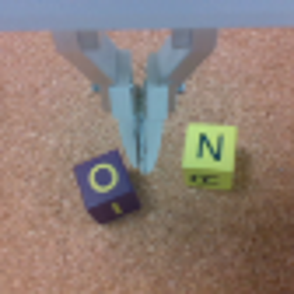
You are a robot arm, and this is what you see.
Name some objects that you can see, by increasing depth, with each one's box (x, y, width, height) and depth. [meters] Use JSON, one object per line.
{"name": "purple letter cube", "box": [74, 150, 66, 74], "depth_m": 0.252}
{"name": "yellow letter cube", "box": [182, 122, 56, 67], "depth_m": 0.252}

